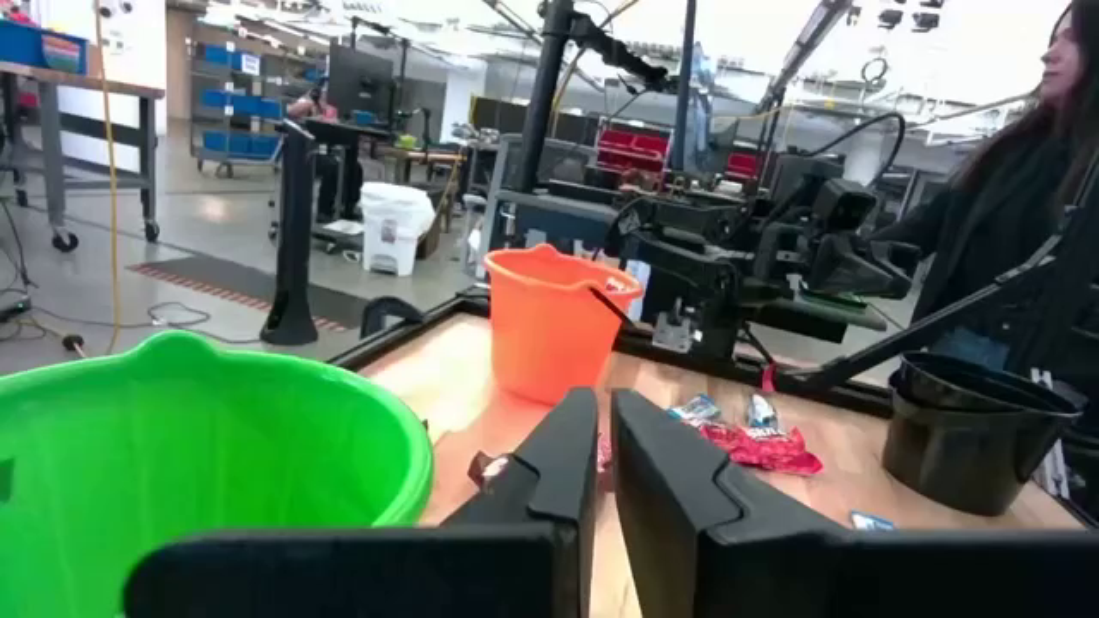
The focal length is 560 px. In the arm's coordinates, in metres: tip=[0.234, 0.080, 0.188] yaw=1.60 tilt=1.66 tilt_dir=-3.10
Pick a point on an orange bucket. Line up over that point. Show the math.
Orange bucket: at (555, 327)
Spot straight below the gripper: below the image
Gap right in the image ~ 0.008 m
Gap up in the image ~ 0.410 m
Image right, in the arm's axes = (cos(yaw), sin(yaw)) = (cos(1.60), sin(1.60)) = (-0.029, 1.000)
Image up, in the arm's axes = (-sin(yaw), cos(yaw)) = (-1.000, -0.029)
Move = gap right * image right + gap up * image up = 0.008 * (-0.029, 1.000) + 0.410 * (-1.000, -0.029) = (-0.410, -0.004) m
New position = tip + move = (0.234, 0.080) + (-0.410, -0.004) = (-0.176, 0.076) m
Length of the move = sqrt((-0.410)**2 + (-0.004)**2) = 0.410 m
Already lined up (within 0.02 m)? 0.410 >= 0.02, so no
